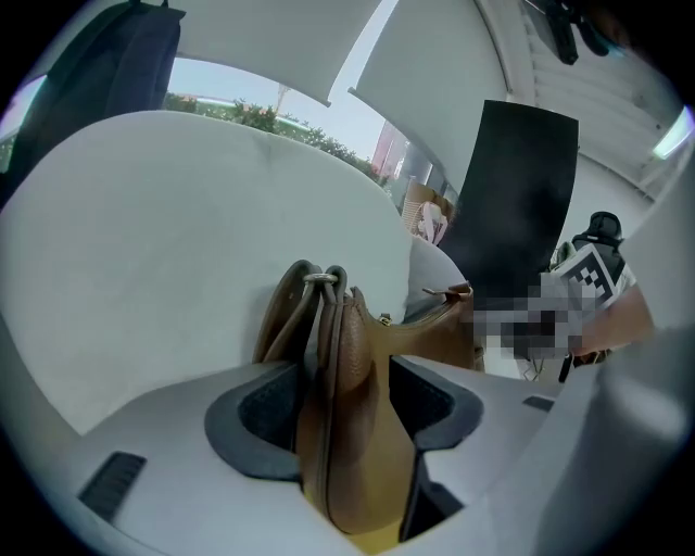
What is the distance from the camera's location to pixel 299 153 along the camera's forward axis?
13.5cm

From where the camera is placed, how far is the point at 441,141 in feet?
2.039

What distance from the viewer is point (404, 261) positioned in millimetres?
242

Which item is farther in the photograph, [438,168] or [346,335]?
[438,168]

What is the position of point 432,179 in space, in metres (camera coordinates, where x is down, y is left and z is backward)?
(-0.585, -0.506, -0.839)

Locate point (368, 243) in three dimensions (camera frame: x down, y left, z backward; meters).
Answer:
(-0.038, -0.023, -0.185)

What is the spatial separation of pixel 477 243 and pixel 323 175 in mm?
554

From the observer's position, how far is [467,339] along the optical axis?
186 mm

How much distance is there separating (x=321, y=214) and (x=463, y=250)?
1.814 ft

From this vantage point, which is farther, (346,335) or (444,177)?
(444,177)

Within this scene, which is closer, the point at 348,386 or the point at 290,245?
the point at 348,386

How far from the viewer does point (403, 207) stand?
0.703 metres

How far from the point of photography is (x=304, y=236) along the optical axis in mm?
133

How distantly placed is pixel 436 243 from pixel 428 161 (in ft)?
1.409

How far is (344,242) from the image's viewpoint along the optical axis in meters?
0.161

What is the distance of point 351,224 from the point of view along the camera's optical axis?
16.8 centimetres

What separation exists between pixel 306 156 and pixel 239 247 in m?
0.113

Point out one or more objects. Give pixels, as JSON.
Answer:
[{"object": "black panel", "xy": [522, 196]}]
